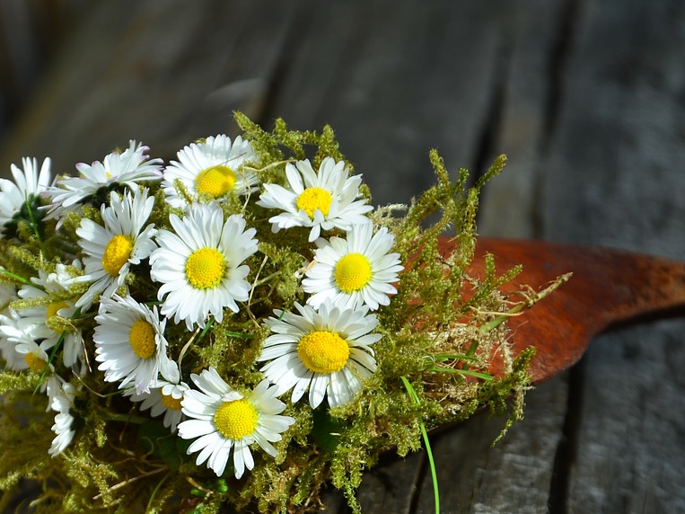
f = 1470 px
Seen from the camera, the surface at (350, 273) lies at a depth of 24.0 centimetres.
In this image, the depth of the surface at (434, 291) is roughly 25.2 centimetres.
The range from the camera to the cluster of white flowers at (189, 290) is 23.9 centimetres.
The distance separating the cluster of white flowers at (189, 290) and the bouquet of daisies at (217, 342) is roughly 1.0 centimetres.
